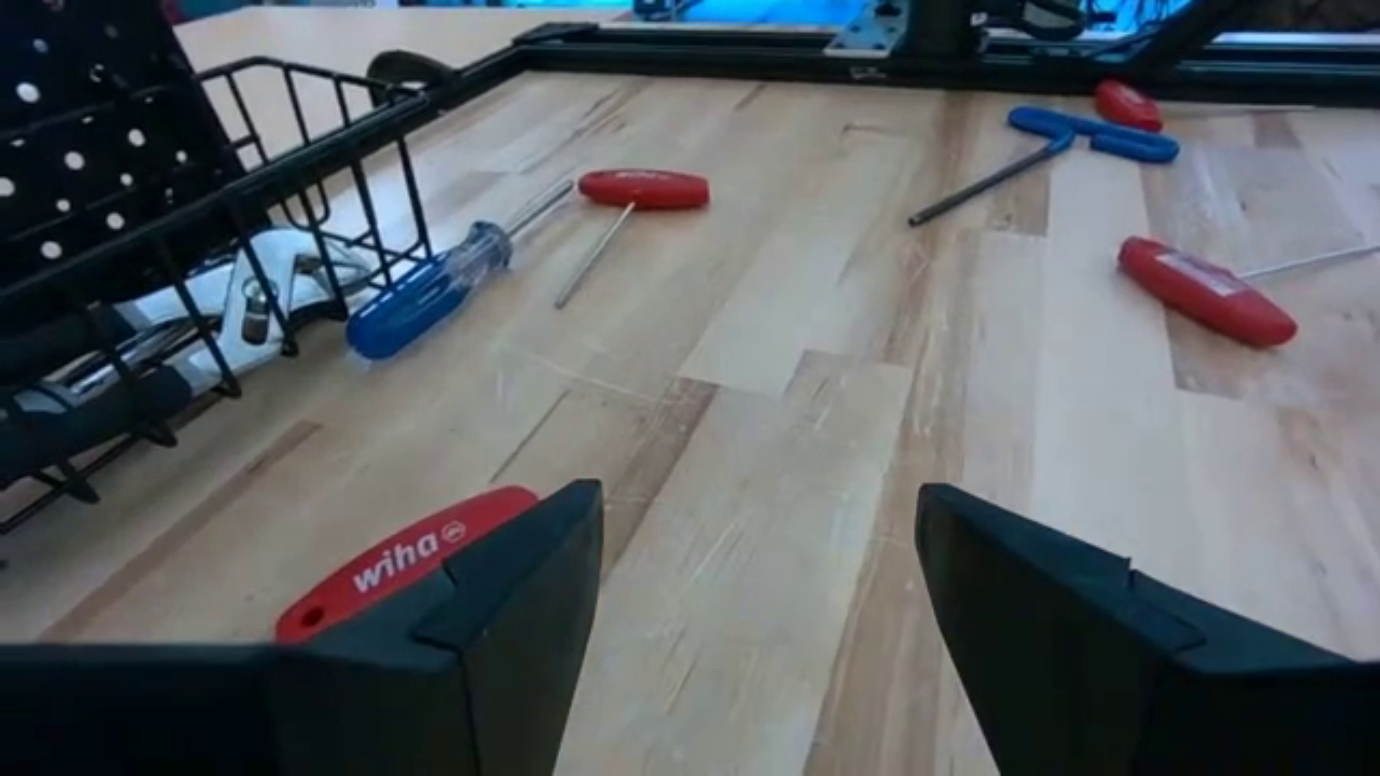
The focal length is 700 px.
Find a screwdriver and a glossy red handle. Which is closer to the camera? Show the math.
Screwdriver: at (438, 283), depth ≈ 32.2 cm
Glossy red handle: at (658, 190), depth ≈ 39.6 cm
Depths: 32.2 < 39.6
Answer: screwdriver
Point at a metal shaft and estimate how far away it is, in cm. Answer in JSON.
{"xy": [587, 261], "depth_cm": 35.7}
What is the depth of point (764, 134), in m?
0.478
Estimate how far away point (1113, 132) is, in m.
0.419
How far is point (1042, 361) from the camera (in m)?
0.272
